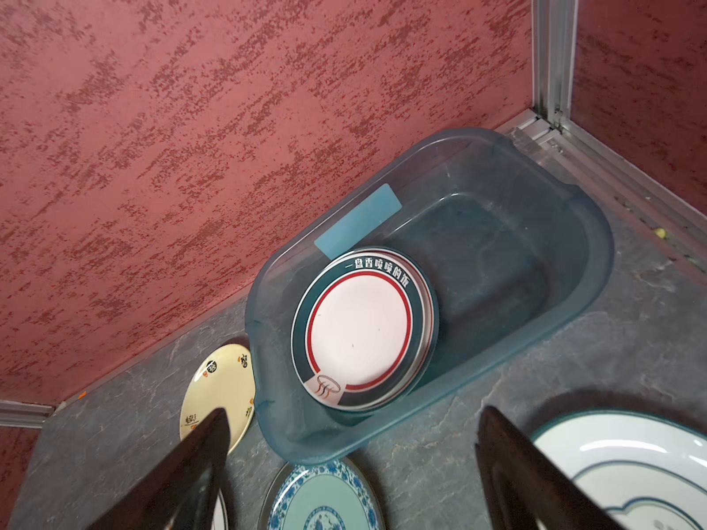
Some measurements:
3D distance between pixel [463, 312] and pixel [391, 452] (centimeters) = 16.0
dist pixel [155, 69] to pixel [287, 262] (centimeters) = 24.3
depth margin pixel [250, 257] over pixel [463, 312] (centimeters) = 17.9
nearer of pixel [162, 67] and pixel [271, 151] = pixel [162, 67]
